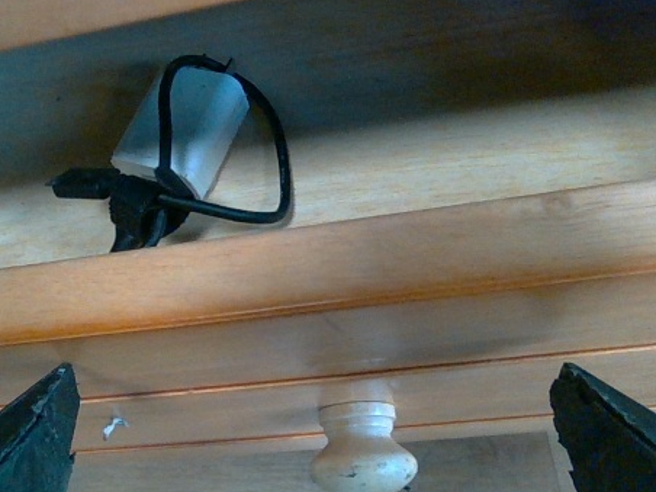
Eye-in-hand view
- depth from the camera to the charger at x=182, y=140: 21 centimetres
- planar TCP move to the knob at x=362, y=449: Right 1 centimetre and down 3 centimetres
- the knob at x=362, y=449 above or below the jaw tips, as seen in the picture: Below
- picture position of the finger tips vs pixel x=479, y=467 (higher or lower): Higher
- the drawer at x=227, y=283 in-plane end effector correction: Left 1 centimetre and up 2 centimetres
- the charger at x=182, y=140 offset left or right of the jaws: Left 4 centimetres
